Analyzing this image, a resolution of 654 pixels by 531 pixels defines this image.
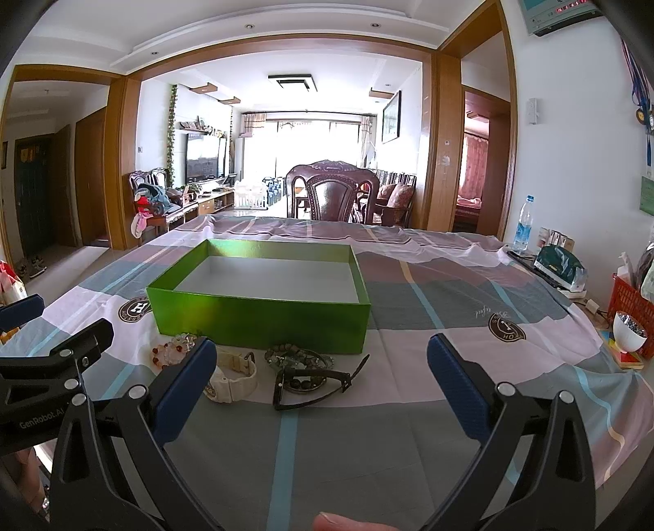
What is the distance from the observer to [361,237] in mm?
776

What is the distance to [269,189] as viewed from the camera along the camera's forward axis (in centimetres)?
509.7

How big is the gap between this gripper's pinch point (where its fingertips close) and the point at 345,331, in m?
0.161

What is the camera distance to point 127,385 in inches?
7.75

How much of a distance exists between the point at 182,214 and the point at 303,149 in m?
3.464

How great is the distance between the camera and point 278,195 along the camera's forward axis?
543.9 centimetres

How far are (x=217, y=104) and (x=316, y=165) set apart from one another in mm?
4907

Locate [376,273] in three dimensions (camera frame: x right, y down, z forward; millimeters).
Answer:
(112, 16, 526)

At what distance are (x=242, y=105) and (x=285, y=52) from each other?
3.133 m

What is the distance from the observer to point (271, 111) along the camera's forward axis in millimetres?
5183

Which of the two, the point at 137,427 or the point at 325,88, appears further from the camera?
the point at 325,88

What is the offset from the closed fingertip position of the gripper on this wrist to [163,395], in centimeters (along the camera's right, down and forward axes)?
(-5.4, 0.6, -6.7)

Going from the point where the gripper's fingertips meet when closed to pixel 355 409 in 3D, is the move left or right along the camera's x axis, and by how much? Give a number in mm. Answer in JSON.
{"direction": "right", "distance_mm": 31}

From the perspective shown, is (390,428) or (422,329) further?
(422,329)

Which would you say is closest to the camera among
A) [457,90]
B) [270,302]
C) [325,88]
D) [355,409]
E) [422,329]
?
[355,409]

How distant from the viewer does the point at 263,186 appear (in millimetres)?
5033

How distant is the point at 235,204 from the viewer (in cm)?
508.6

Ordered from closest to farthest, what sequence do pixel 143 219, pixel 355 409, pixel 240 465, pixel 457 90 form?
pixel 240 465 → pixel 355 409 → pixel 457 90 → pixel 143 219

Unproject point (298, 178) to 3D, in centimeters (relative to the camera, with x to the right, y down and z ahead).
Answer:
(-12.4, -42.8, 118.3)

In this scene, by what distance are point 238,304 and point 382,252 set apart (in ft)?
1.577

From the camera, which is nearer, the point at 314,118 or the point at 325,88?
the point at 325,88

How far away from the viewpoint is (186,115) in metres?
3.414

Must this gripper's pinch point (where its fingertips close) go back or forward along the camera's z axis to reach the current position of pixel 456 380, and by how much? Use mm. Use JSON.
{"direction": "back", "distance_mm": 52}

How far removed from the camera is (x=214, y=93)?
3790 mm

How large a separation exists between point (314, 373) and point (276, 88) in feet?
17.280

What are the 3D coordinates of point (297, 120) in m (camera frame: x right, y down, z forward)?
(-0.618, -3.457, 5.249)

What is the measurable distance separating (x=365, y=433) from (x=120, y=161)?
3.643 m
